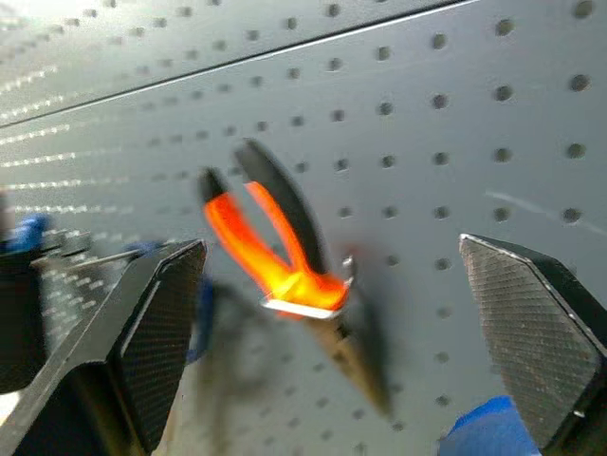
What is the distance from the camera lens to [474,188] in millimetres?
170

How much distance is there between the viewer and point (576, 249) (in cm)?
15.7

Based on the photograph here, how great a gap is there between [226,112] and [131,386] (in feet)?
0.675

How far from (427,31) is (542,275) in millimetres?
136

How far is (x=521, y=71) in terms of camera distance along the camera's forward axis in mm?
153

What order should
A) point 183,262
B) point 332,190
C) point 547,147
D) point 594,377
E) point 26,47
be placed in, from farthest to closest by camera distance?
point 26,47, point 332,190, point 547,147, point 183,262, point 594,377

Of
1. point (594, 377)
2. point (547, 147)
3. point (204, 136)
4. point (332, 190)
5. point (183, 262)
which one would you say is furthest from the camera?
point (204, 136)

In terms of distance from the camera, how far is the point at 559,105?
0.490 feet

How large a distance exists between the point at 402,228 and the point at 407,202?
0.013 metres

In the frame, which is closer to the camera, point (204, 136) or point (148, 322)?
point (148, 322)

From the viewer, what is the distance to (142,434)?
0.219ft

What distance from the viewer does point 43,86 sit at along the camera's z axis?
1.189 feet

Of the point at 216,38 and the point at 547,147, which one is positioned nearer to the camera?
the point at 547,147

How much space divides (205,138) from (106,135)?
12.0 cm

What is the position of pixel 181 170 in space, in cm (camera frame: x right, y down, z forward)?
(-8.6, -4.2, 27.6)

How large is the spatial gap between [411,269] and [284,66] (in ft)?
0.430

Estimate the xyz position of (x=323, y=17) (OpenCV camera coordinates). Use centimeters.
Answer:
(1.3, -10.7, 19.0)

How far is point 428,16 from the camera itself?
0.542 feet

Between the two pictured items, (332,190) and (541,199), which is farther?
(332,190)

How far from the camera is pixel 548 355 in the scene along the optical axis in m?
0.070

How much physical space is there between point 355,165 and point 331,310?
3.00 inches

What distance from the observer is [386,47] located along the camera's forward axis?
0.177 meters

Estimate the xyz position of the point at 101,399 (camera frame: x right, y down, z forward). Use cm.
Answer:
(-3.2, 2.8, 6.0)
